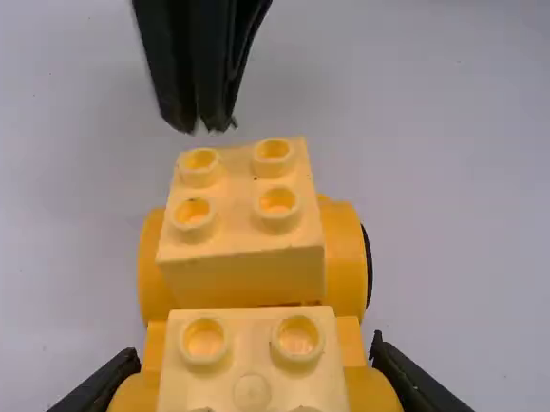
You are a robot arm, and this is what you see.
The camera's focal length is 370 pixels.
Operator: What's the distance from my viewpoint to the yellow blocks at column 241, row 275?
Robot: About 71 mm.
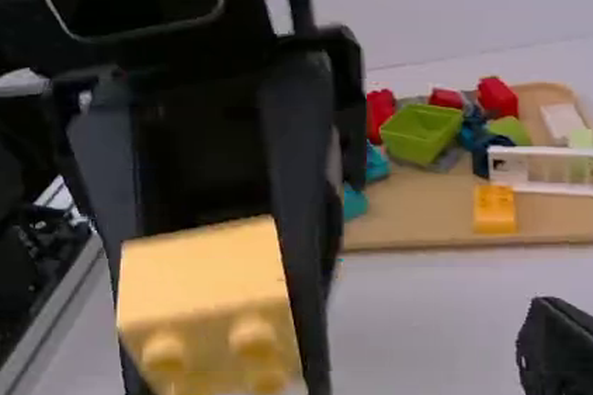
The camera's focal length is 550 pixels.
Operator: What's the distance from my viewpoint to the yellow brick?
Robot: About 461 mm.
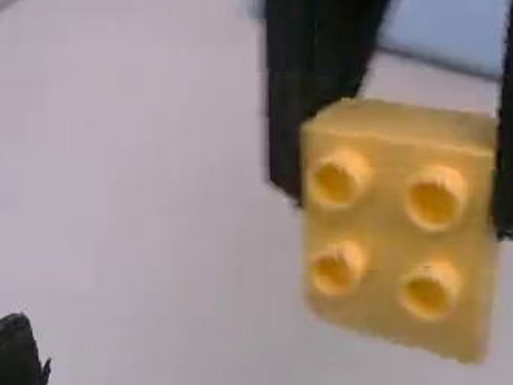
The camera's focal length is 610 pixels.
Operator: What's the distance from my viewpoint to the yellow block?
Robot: About 95 mm.
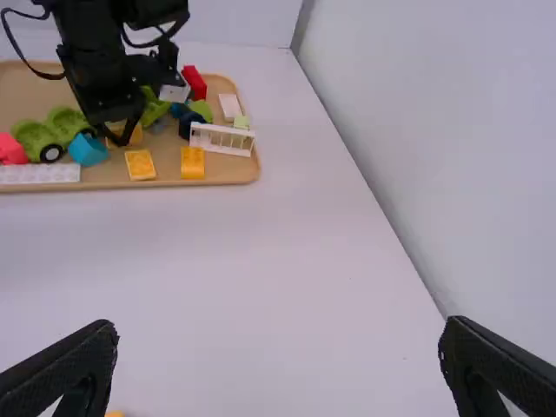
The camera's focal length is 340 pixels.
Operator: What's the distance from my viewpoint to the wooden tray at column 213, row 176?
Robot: About 499 mm.
